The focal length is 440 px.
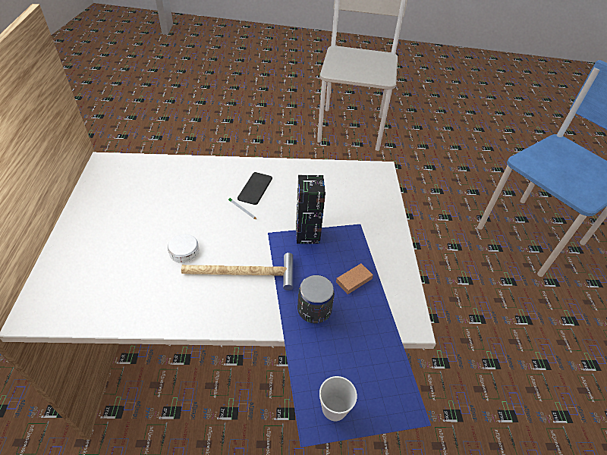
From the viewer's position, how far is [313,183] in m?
1.190

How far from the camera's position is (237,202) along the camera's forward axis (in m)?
1.420

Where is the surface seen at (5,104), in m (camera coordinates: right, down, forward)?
(-0.724, -0.300, 1.074)

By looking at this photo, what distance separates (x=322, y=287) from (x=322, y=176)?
0.314m

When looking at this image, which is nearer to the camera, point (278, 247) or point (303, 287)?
point (303, 287)

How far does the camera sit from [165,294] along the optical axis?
3.838 feet

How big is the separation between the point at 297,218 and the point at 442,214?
146.5 centimetres

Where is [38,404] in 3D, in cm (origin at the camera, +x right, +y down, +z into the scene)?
(-100.0, 66.8, 166.7)

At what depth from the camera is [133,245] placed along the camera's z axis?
1.279 meters

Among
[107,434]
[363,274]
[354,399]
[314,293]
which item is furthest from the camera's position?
[107,434]

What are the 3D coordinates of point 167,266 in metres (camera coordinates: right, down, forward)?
(-0.380, 0.109, 1.233)

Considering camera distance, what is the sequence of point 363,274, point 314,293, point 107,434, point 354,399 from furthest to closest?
point 107,434 → point 363,274 → point 314,293 → point 354,399

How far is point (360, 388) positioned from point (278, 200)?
0.654m

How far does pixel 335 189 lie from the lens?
58.31 inches

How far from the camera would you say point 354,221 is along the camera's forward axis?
54.57 inches

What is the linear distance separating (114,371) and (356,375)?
3.823 ft

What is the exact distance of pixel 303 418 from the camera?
0.967 m

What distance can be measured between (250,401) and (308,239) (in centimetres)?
79.4

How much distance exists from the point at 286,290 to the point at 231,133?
1925 mm

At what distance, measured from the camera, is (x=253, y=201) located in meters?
1.414

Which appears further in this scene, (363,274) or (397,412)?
(363,274)

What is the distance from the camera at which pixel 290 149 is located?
2809 millimetres

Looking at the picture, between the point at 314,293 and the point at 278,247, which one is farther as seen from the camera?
the point at 278,247
